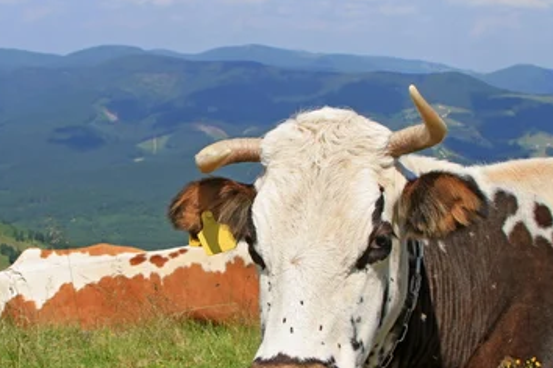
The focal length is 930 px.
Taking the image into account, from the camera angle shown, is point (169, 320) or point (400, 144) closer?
point (400, 144)

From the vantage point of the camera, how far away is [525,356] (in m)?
5.54

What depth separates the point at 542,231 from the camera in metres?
6.09

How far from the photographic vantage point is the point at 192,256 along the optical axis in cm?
1318

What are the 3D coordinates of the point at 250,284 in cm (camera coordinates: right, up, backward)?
(-35, -138, -1265)

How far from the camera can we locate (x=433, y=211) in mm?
5000

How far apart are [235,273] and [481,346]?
292 inches

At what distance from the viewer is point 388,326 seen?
504cm

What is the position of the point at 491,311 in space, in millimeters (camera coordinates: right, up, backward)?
(1312, -780, -5700)

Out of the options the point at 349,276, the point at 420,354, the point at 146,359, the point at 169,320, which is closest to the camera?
the point at 349,276

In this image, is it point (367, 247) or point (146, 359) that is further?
point (146, 359)

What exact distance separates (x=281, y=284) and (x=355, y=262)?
38cm

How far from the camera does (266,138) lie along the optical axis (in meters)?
5.08

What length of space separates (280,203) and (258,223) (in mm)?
159

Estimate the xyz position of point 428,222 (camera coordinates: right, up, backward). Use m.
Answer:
(0.82, -0.21, -5.00)

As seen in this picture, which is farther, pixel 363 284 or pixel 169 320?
pixel 169 320

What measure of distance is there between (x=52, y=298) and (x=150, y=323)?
222cm

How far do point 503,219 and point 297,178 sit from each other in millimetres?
1912

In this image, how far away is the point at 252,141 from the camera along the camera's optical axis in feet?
17.5

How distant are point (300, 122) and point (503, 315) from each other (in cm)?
175

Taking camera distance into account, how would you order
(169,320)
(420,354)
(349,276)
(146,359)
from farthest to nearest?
(169,320)
(146,359)
(420,354)
(349,276)

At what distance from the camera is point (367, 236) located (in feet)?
15.1

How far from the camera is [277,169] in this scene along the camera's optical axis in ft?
16.1
